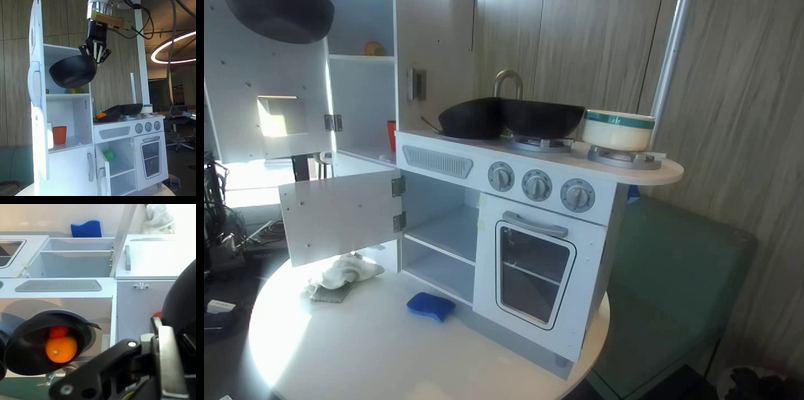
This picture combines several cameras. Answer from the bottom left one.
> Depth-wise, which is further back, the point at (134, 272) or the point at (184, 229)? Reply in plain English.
Comparing the point at (134, 272) with the point at (184, 229), the object at greater depth is the point at (184, 229).
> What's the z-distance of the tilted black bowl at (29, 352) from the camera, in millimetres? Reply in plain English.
By my estimate, the tilted black bowl at (29, 352) is 499 mm from the camera.
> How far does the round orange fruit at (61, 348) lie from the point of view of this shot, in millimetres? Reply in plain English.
The z-distance from the camera to the round orange fruit at (61, 348) is 481 mm.
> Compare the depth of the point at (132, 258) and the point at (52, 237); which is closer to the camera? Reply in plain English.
Weighing the point at (132, 258) against the point at (52, 237) for camera distance, the nearer is the point at (132, 258).
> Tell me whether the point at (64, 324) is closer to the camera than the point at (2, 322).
Yes
